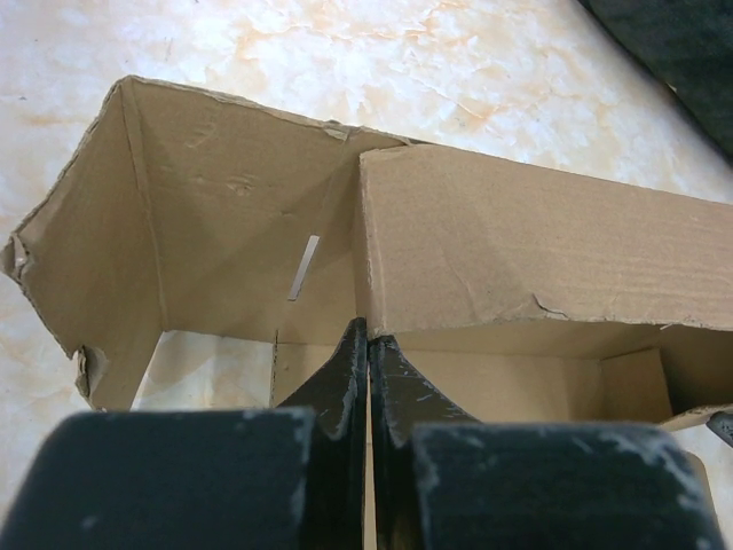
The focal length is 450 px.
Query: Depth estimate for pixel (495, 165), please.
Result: 157mm
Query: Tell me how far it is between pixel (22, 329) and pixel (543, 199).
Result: 266mm
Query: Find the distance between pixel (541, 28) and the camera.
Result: 467mm
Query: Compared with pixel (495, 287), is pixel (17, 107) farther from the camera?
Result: yep
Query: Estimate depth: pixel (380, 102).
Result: 365mm
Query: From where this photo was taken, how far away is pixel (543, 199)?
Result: 154mm
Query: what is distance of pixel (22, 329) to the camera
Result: 237mm
